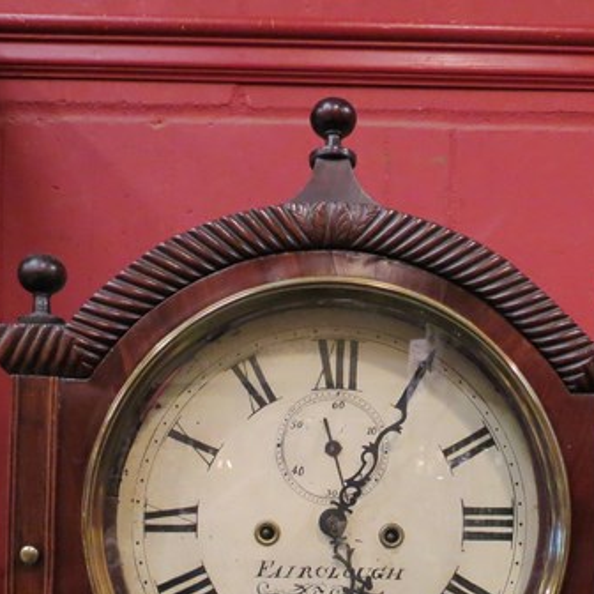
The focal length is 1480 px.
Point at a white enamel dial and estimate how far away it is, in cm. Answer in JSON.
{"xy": [326, 520], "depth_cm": 108.9}
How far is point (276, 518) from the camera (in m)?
1.09
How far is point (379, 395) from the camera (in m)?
1.10
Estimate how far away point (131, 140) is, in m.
1.35
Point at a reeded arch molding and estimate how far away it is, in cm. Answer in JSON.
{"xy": [327, 230], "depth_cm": 106.5}
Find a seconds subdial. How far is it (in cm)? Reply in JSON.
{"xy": [327, 444], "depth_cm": 109.2}
